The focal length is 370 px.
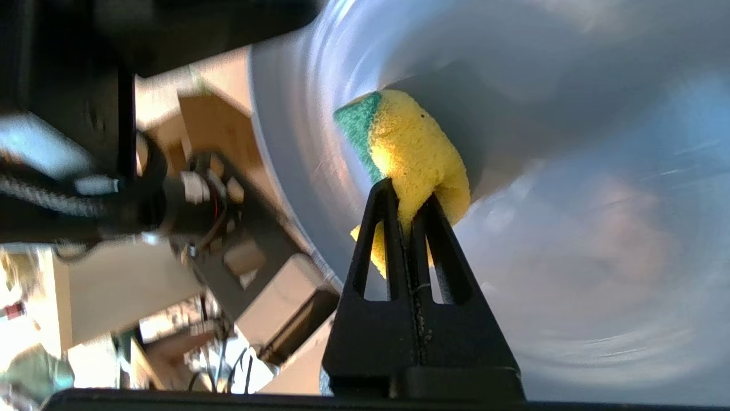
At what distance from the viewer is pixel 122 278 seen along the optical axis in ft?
5.193

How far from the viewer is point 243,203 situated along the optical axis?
0.490m

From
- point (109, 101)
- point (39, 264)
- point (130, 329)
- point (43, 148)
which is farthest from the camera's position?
point (130, 329)

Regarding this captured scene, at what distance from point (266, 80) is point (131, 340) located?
1726mm

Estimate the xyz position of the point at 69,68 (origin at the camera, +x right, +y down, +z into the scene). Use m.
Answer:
(-0.095, -0.045, 0.117)

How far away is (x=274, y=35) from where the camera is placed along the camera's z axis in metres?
0.135

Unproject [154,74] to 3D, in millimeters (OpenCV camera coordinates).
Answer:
(-86, -54, 148)

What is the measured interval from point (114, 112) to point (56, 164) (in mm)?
27

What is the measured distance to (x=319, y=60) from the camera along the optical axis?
172 mm

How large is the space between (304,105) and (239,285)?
0.364 meters

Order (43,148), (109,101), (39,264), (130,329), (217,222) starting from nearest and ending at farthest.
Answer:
1. (43,148)
2. (109,101)
3. (217,222)
4. (39,264)
5. (130,329)

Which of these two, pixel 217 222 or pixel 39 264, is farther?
pixel 39 264

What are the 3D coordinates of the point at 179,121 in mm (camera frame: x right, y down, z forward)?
(-634, -290, 1244)

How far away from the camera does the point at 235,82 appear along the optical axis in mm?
411

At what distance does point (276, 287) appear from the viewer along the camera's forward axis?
0.458 metres

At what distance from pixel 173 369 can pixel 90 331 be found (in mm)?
403

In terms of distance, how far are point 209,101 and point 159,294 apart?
905mm

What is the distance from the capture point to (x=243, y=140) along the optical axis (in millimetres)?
1459

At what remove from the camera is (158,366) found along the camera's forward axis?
1.497 metres

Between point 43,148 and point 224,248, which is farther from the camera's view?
point 224,248

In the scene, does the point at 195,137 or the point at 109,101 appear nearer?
the point at 109,101

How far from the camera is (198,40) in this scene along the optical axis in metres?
0.134

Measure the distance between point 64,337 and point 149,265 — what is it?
1.652ft
